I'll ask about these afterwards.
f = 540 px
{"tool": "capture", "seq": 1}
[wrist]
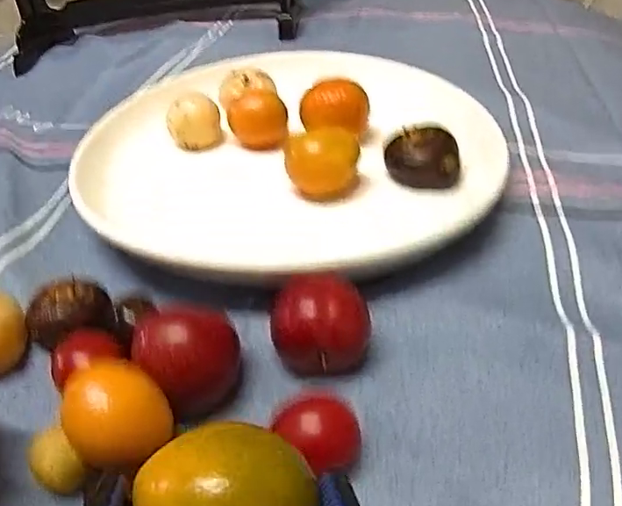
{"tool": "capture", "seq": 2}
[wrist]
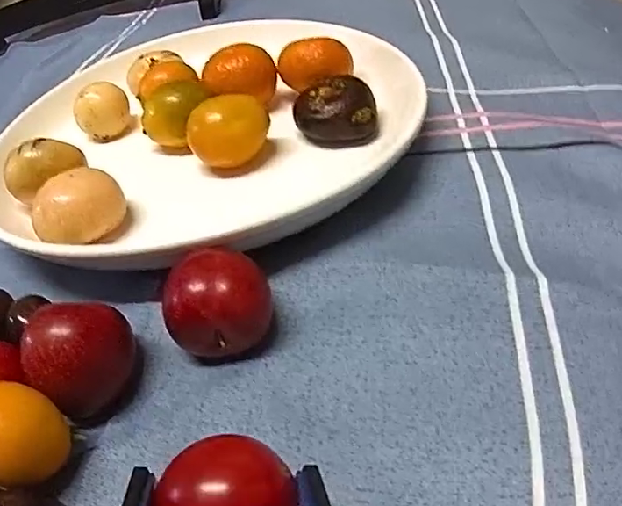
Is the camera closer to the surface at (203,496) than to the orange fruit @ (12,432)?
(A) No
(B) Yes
(B) Yes
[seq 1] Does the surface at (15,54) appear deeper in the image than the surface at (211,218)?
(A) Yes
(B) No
(A) Yes
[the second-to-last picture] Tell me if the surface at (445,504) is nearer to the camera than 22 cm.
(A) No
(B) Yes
(B) Yes
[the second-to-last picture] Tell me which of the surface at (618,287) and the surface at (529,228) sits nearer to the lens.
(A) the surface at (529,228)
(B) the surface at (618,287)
(B) the surface at (618,287)
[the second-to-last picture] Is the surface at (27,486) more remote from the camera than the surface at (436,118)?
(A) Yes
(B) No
(B) No
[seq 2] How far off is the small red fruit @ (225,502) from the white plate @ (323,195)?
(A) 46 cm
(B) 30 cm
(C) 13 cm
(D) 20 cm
(C) 13 cm
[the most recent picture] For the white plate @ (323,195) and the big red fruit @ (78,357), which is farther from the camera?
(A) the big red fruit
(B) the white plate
(B) the white plate
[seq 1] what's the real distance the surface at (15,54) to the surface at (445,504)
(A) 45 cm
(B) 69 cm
(B) 69 cm
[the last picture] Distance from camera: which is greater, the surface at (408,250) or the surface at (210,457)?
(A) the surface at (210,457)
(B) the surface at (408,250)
(B) the surface at (408,250)
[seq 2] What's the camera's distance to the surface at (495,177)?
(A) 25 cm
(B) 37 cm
(A) 25 cm
